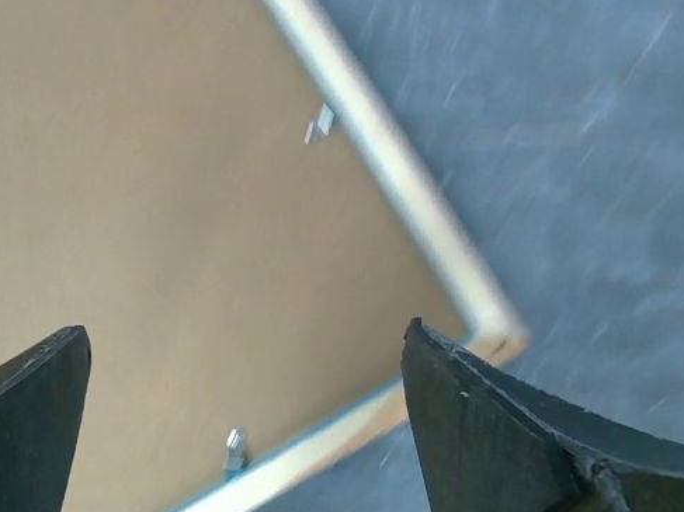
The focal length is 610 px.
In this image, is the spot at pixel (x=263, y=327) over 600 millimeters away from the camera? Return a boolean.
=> false
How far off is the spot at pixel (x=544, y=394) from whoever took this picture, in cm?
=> 10.4
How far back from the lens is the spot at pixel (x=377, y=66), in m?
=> 0.286
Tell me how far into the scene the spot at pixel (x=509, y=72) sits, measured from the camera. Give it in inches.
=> 11.4
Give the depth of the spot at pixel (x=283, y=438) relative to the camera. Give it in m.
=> 0.275
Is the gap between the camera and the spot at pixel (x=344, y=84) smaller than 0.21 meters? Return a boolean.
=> false
